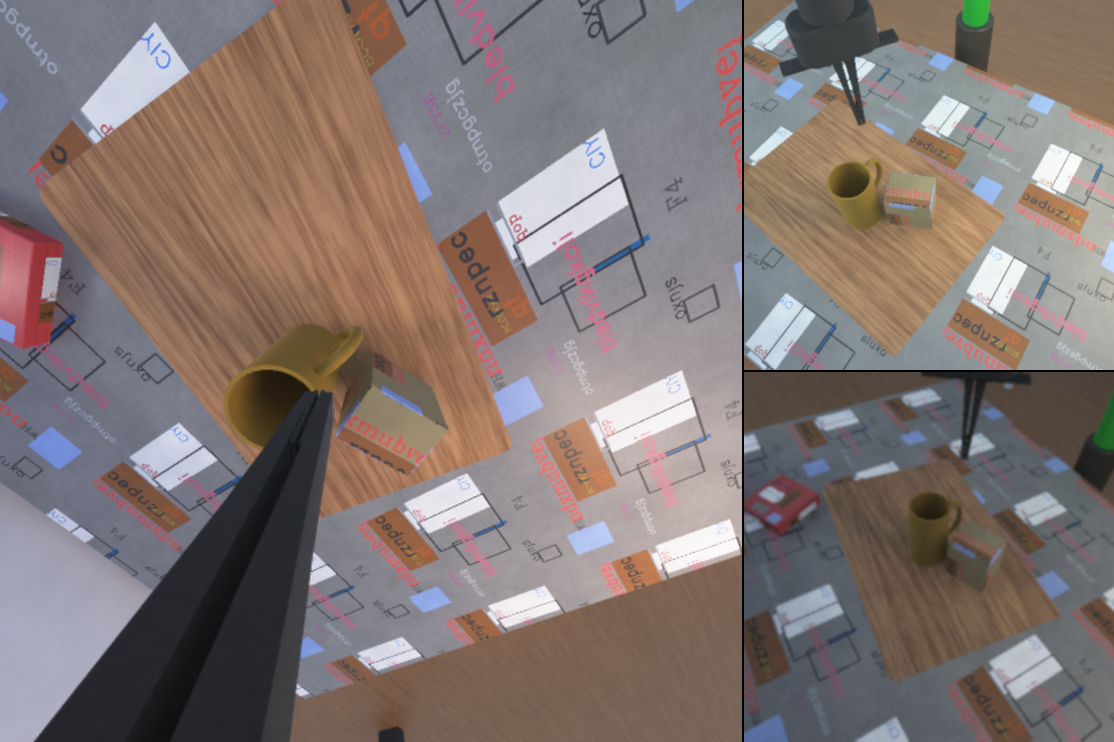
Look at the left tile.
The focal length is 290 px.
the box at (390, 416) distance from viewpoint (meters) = 0.231
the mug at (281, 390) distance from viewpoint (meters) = 0.277
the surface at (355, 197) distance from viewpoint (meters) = 0.248
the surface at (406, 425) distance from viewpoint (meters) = 0.233
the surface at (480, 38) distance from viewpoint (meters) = 0.210
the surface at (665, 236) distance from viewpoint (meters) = 0.253
